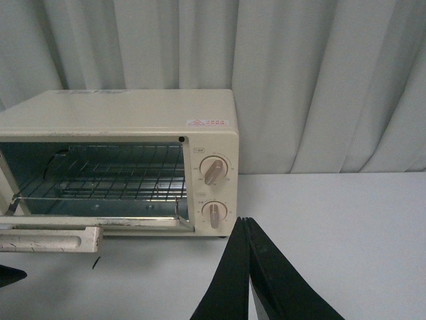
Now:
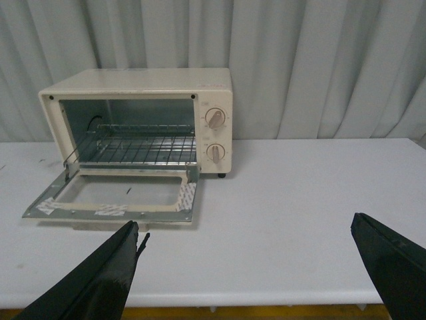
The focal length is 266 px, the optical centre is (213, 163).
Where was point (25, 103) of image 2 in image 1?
hidden
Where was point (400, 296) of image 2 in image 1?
on the gripper
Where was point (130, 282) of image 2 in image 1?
on the gripper
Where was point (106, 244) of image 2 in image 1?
on the gripper
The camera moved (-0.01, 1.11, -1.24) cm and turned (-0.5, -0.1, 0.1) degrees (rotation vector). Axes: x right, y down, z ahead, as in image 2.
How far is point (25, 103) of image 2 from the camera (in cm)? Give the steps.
In image 1: hidden, so can't triangulate
Estimated depth ≈ 66.9 cm
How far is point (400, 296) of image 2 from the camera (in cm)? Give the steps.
In image 1: it moves with the camera, so can't triangulate
Estimated depth ≈ 7.8 cm
